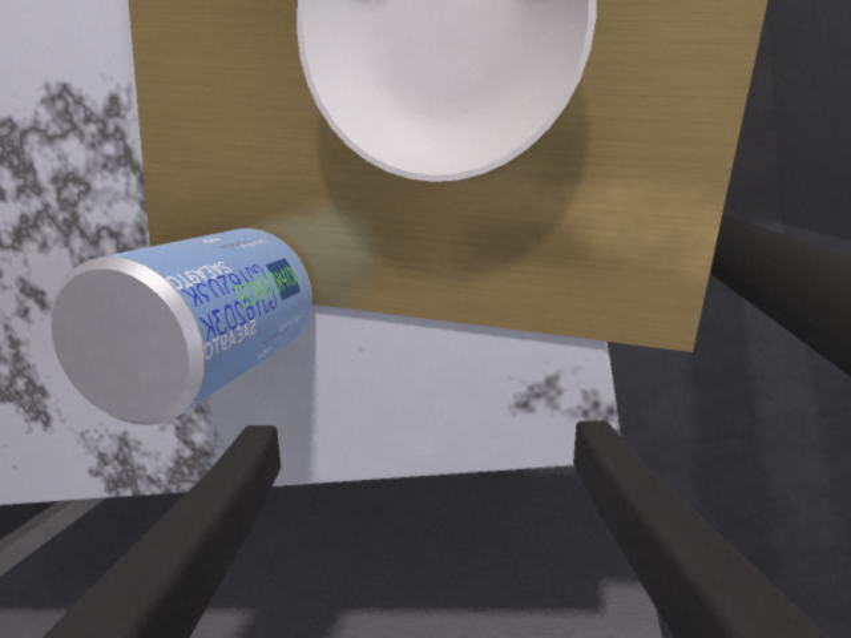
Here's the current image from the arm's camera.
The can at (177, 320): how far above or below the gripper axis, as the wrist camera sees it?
Nudge it 1.3 centimetres up.

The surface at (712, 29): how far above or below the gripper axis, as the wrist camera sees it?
Nudge it 12.8 centimetres up.

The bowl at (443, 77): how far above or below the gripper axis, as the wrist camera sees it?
Nudge it 11.1 centimetres up.

